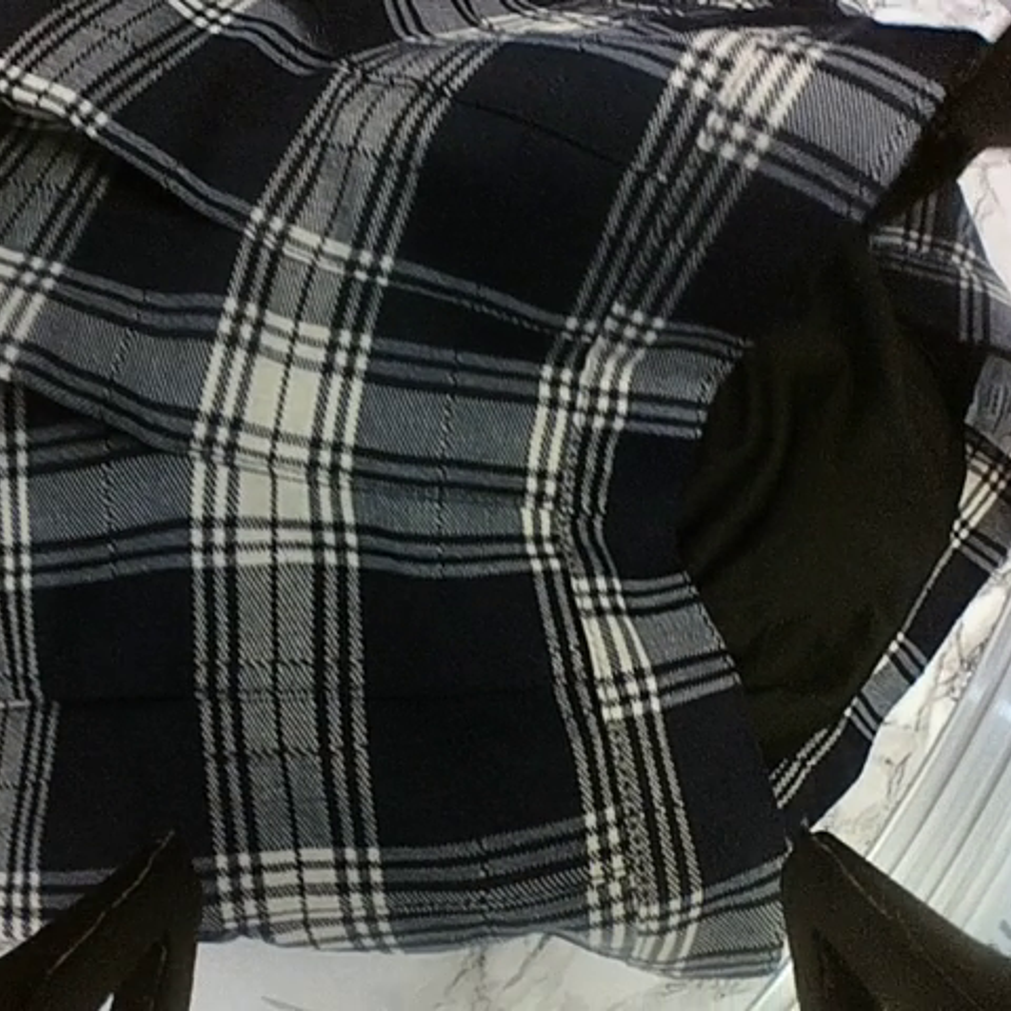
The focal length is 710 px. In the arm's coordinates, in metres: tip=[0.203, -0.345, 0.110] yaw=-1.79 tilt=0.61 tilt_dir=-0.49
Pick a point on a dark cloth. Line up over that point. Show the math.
Dark cloth: pixel (268, 357)
Where the gripper would land: (449, 811)
Error right in the image ~ -0.040 m
Error up in the image ~ 0.102 m
Image right, in the arm's axes = (cos(yaw), sin(yaw)) = (cos(-1.79), sin(-1.79)) = (-0.217, -0.976)
Image up, in the arm's axes = (-sin(yaw), cos(yaw)) = (0.976, -0.217)
Move = error right * image right + error up * image up = -0.040 * (-0.217, -0.976) + 0.102 * (0.976, -0.217) = (0.108, 0.017) m
Goal = tip + move = (0.203, -0.345) + (0.108, 0.017) = (0.311, -0.328) m
Distance to move = sqrt(0.108**2 + 0.017**2) = 0.109 m
Lined up already (within 0.02 m)? 0.109 >= 0.02, so no
